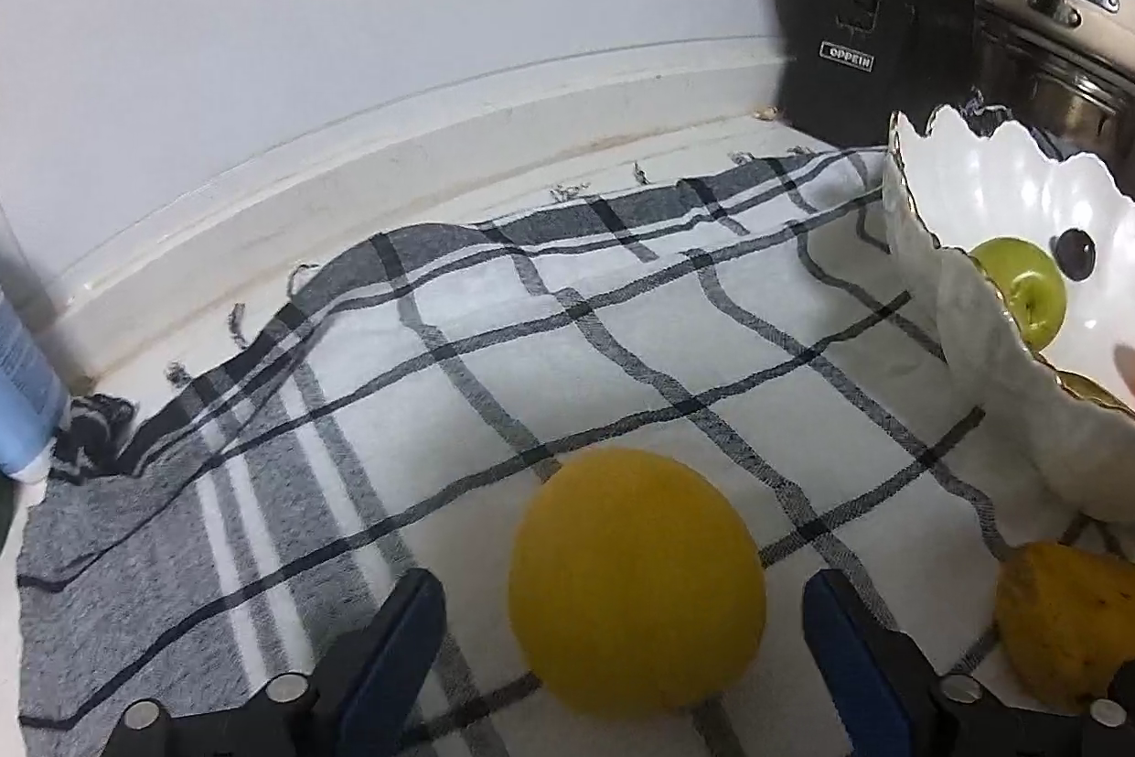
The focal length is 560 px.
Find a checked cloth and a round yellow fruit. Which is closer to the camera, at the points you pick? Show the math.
Checked cloth: pixel (728, 323), depth ≈ 21.5 cm
Round yellow fruit: pixel (637, 591), depth ≈ 9.7 cm
Compare the depths: 9.7 < 21.5
Closer to the camera: round yellow fruit
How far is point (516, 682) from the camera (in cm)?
13.1
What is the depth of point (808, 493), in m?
0.17
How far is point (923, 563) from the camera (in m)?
0.15
